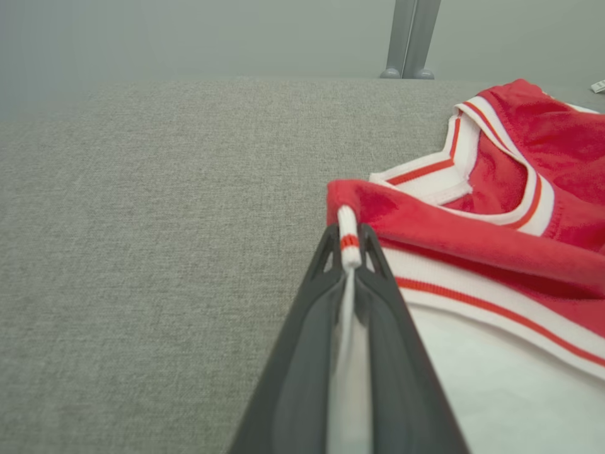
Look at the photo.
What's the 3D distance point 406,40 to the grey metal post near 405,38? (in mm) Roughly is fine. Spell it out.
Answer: Three millimetres.
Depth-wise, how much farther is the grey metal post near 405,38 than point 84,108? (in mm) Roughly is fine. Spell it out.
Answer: Two hundred forty-seven millimetres.
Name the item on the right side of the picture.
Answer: It is a red and white garment with striped trim.
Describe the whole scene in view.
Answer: A gripper with dark fingers is holding the edge of a red and white garment with striped trim. The garment lies on a grey, fabric-like surface. Behind it is a plain pale wall with a grey post in front of it.
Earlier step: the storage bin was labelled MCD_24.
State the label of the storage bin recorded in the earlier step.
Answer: The storage bin was labelled MCD_24.
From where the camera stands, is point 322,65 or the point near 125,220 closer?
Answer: The point near 125,220.
